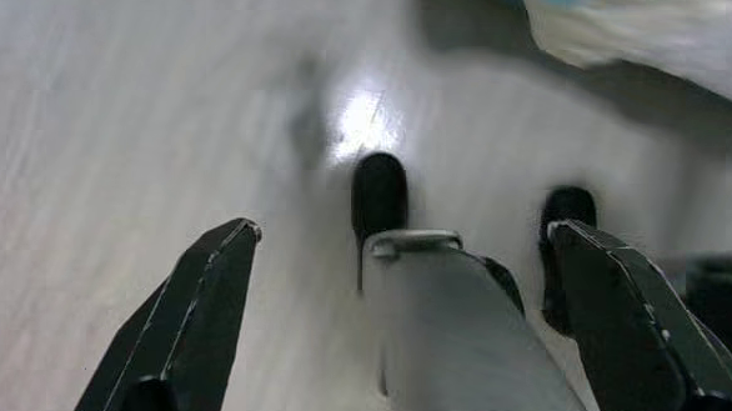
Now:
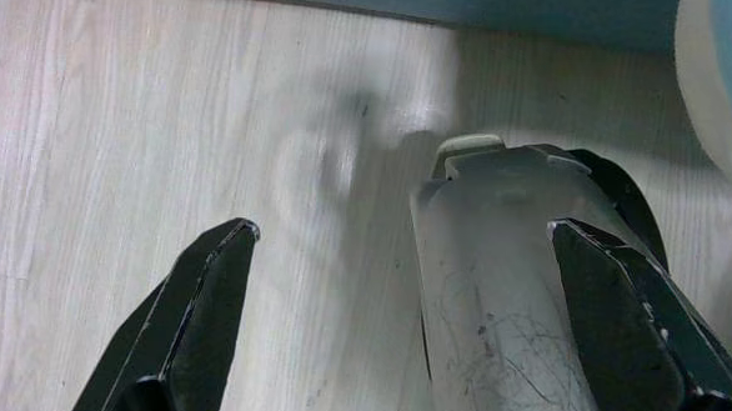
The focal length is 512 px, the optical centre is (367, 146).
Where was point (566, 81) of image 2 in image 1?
[485, 35]
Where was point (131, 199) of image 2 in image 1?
[148, 45]
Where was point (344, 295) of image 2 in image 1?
[294, 151]
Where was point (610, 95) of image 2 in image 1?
[512, 52]
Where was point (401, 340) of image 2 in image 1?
[329, 192]
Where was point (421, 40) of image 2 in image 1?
out of view
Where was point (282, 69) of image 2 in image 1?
out of view
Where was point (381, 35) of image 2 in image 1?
out of view
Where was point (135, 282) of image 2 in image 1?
[137, 109]
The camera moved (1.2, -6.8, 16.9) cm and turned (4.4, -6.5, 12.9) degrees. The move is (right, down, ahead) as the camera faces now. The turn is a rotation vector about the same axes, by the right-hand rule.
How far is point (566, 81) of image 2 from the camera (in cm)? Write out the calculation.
In image 1: (485, 35)
Lens distortion: small
Corrected for the turn = (485, 35) rotated by (-4.4, 6.5, -12.9) degrees = (521, 42)
Parallax in x = 521 - 566 = -45 px
Pixels from centre = 521 - 367 = 154 px
Depth = (focal length * move right - pixels from centre * move ahead) / parallax = (512 * 1.2 - 154 * 16.9) / (-45) = (614.4 - 2602.6) / (-45) = -1988.2 / (-45) = 44.2 cm
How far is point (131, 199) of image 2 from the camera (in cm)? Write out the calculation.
In image 1: (148, 45)
Lens distortion: small
Corrected for the turn = (148, 45) rotated by (-4.4, 6.5, -12.9) degrees = (203, 131)
Parallax in x = 203 - 131 = 72 px
Pixels from centre = 203 - 367 = -164 px
Depth = (focal length * move right - pixels from centre * move ahead) / parallax = (512 * 1.2 - (-164) * 16.9) / 72 = (614.4 - (-2771.6)) / 72 = 3386 / 72 = 47.0 cm
